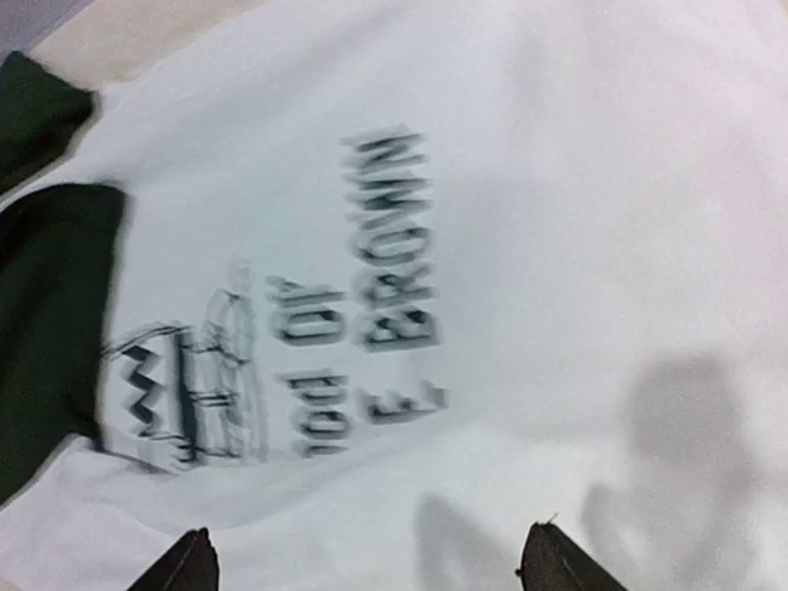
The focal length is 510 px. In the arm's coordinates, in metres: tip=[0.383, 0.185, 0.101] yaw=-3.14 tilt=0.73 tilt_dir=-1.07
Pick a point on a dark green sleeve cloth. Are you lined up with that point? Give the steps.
Dark green sleeve cloth: pixel (35, 288)
Going straight down, the gripper lands at: (468, 480)
Gap right in the image ~ -0.263 m
Gap up in the image ~ 0.095 m
Image right, in the arm's axes = (cos(yaw), sin(yaw)) = (cos(-3.14), sin(-3.14)) = (-1.000, -0.002)
Image up, in the arm's axes = (-sin(yaw), cos(yaw)) = (0.002, -1.000)
Move = gap right * image right + gap up * image up = -0.263 * (-1.000, -0.002) + 0.095 * (0.002, -1.000) = (0.263, -0.094) m
Goal = tip + move = (0.383, 0.185) + (0.263, -0.094) = (0.646, 0.091) m
Distance to move = sqrt(0.263**2 + (-0.094)**2) = 0.279 m
Lined up (within 0.02 m)? 0.279 >= 0.02, so no
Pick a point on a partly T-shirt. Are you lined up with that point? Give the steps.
Partly T-shirt: pixel (479, 243)
Going straight down, the gripper lands at: (468, 480)
Gap right in the image ~ 0.007 m
Gap up in the image ~ 0.088 m
Image right, in the arm's axes = (cos(yaw), sin(yaw)) = (cos(-3.14), sin(-3.14)) = (-1.000, -0.002)
Image up, in the arm's axes = (-sin(yaw), cos(yaw)) = (0.002, -1.000)
Move = gap right * image right + gap up * image up = 0.007 * (-1.000, -0.002) + 0.088 * (0.002, -1.000) = (-0.007, -0.088) m
Goal = tip + move = (0.383, 0.185) + (-0.007, -0.088) = (0.376, 0.097) m
Distance to move = sqrt((-0.007)**2 + (-0.088)**2) = 0.088 m
Lined up (within 0.02 m)? 0.088 >= 0.02, so no
